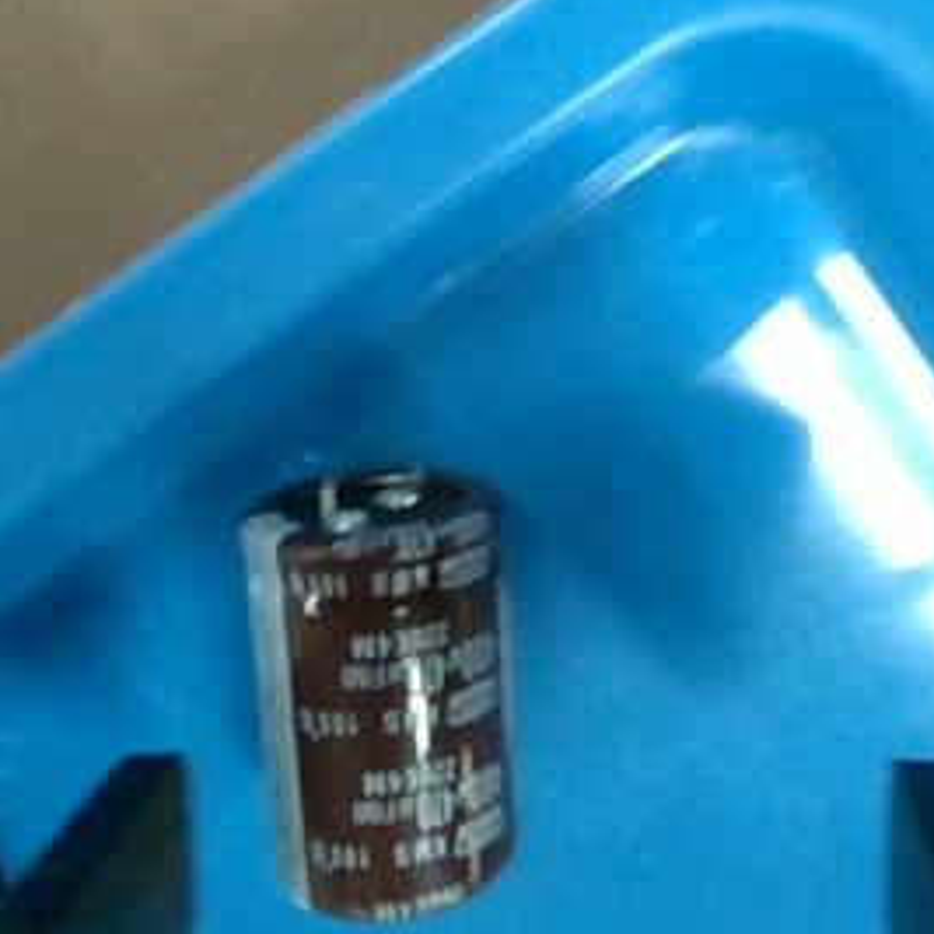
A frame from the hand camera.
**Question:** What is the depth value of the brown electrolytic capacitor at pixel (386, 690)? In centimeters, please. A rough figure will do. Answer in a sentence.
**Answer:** In this image, the depth of the brown electrolytic capacitor at pixel (386, 690) is roughly 15 centimeters.

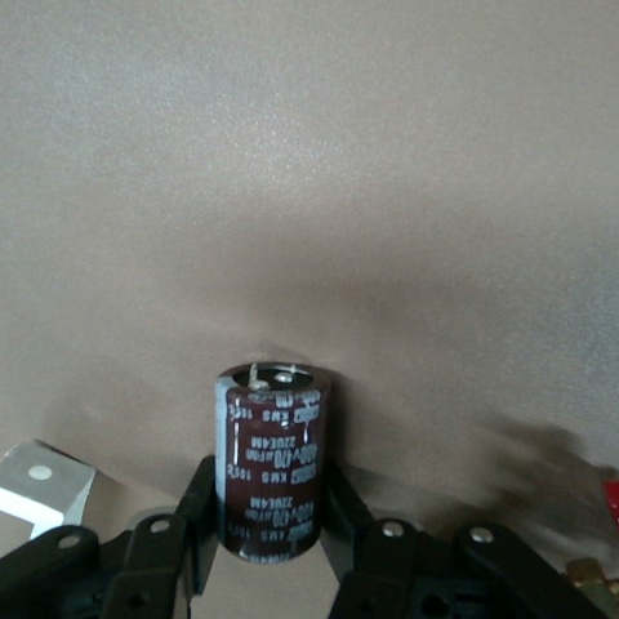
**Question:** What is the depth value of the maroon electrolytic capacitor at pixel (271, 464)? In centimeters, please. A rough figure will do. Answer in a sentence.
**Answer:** In this image, the depth of the maroon electrolytic capacitor at pixel (271, 464) is roughly 12 centimeters.

